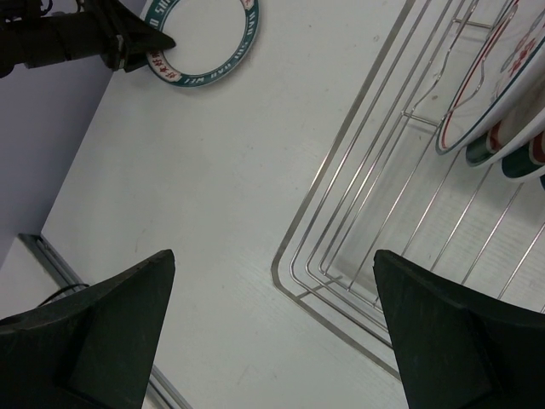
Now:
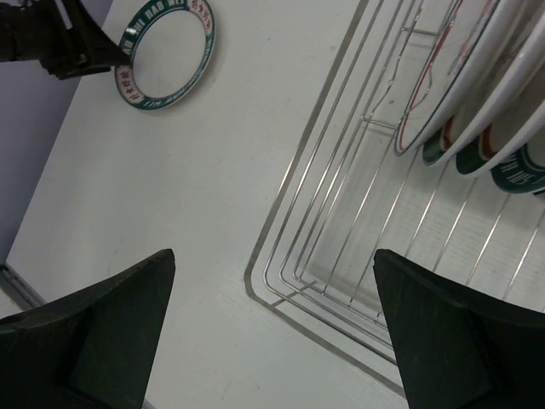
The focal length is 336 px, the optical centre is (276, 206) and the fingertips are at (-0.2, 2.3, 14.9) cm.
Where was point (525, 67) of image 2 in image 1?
out of view
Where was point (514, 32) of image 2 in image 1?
out of view
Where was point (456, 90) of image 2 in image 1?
[513, 92]
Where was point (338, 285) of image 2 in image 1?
[364, 283]
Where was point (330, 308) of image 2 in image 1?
[355, 305]
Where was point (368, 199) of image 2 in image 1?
[402, 198]
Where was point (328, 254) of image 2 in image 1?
[356, 250]
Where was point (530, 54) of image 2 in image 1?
out of view
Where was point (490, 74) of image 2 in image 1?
out of view
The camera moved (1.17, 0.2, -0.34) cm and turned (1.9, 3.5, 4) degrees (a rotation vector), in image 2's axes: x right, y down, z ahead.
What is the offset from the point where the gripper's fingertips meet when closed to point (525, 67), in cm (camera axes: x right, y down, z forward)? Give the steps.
In image 1: out of view, so can't triangulate
Depth ≈ 17.6 cm
Right of the camera ≈ 13.2 cm
Down from the camera ≈ -7.4 cm
From the fingertips = (right, down, depth) − fingertips = (13.2, -7.4, 17.6) − (-0.2, 2.3, 14.9) = (13.4, -9.7, 2.7) cm
Would closing now pinch that exact spot? no
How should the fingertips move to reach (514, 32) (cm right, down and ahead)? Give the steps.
In image 1: out of view, so can't triangulate
Depth ≈ 17.9 cm
Right of the camera ≈ 12.9 cm
Down from the camera ≈ -9.4 cm
From the fingertips = (right, down, depth) − fingertips = (12.9, -9.4, 17.9) − (-0.2, 2.3, 14.9) = (13.1, -11.7, 3.0) cm
Would closing now pinch that exact spot? no
